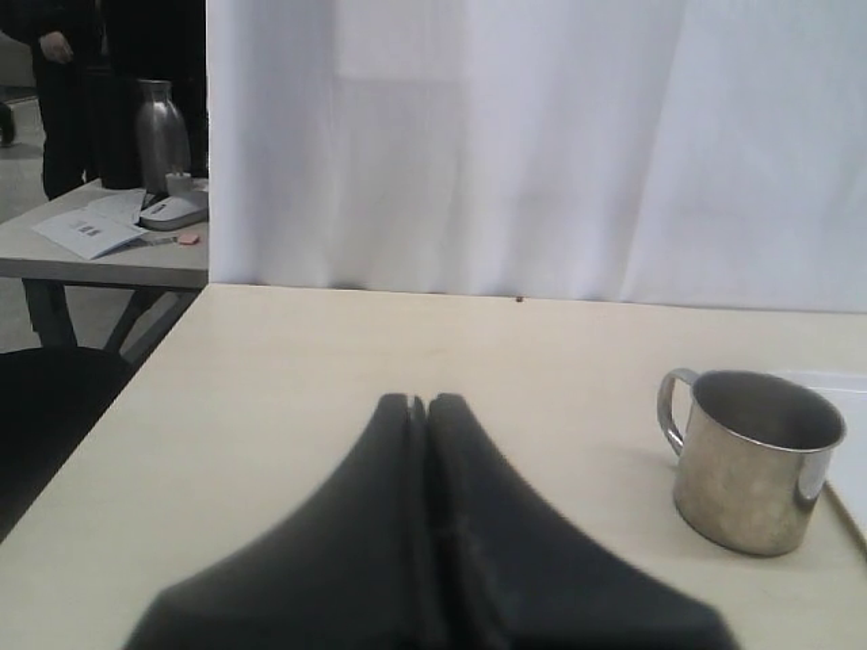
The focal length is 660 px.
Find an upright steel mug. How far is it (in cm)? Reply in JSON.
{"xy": [752, 461], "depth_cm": 37.5}
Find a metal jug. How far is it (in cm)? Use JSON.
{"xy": [160, 136], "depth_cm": 94.9}
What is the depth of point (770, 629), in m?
0.351
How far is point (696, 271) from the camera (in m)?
0.690
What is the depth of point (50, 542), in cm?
38.2
